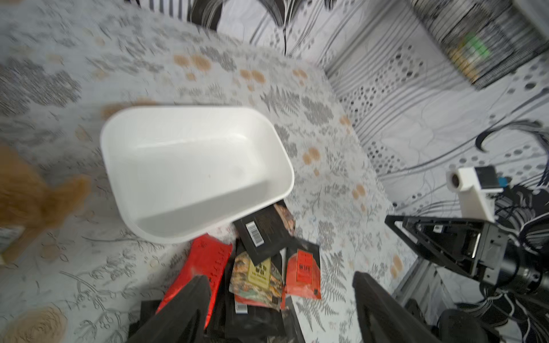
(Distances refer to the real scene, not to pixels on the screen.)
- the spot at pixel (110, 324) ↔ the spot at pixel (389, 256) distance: 57.3cm
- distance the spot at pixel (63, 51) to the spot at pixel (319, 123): 53.5cm
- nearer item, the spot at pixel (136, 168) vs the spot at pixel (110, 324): the spot at pixel (110, 324)
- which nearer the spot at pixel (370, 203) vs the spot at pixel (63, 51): the spot at pixel (63, 51)
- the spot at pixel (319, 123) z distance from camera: 58.7cm
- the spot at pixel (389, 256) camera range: 51.7cm
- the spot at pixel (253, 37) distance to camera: 54.5cm
